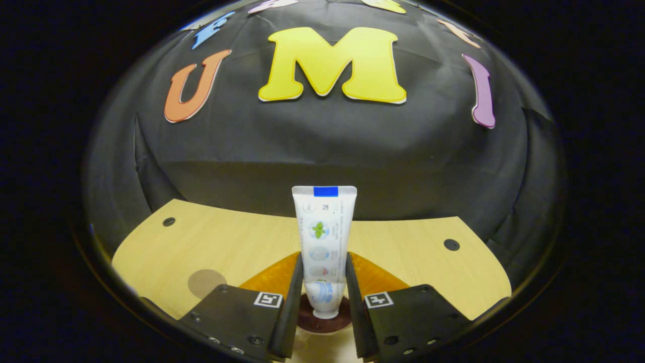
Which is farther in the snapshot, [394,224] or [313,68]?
[394,224]

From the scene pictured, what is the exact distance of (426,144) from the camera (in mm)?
345

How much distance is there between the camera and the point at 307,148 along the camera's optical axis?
15.08 inches

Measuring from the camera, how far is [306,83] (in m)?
0.325

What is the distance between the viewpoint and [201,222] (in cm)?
38.3

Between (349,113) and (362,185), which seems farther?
(362,185)

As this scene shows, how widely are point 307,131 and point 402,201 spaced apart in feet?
1.135

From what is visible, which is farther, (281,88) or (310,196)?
(281,88)

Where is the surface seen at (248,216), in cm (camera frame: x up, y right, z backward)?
(-10.7, -23.2, -46.1)

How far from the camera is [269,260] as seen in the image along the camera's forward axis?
0.299 metres

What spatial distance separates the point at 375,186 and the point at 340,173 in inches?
4.02

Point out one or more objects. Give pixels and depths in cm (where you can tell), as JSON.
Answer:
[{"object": "cup", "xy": [324, 326]}, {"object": "toothpaste tube", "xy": [324, 237], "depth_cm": 12.0}]

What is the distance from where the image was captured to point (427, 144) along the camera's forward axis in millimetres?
345

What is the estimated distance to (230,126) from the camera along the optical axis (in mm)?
369

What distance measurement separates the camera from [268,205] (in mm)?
467

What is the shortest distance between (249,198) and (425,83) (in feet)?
2.034

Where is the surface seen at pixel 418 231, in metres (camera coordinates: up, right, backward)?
(-0.156, 0.287, -0.414)

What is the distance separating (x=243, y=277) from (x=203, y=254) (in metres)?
0.129
